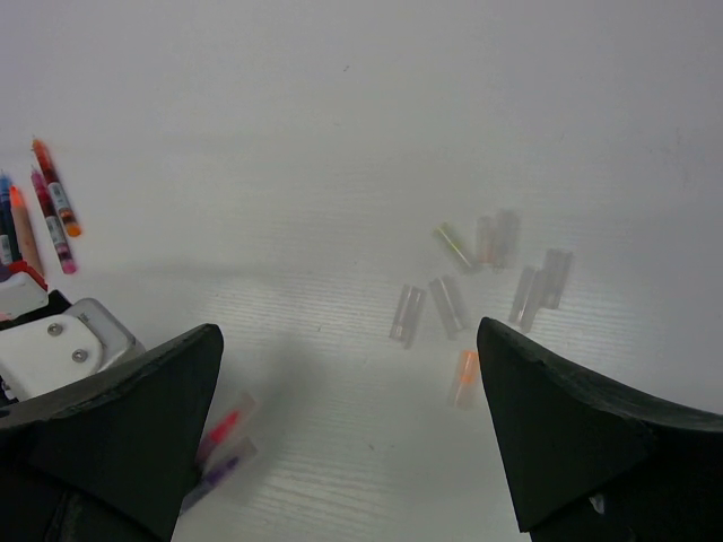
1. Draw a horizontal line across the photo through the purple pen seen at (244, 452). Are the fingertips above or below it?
above
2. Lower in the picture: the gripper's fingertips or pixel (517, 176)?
the gripper's fingertips
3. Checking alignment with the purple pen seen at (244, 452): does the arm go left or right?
left
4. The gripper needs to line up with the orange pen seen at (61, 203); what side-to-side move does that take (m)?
left by 0.272
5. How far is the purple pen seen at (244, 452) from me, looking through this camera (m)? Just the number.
0.328
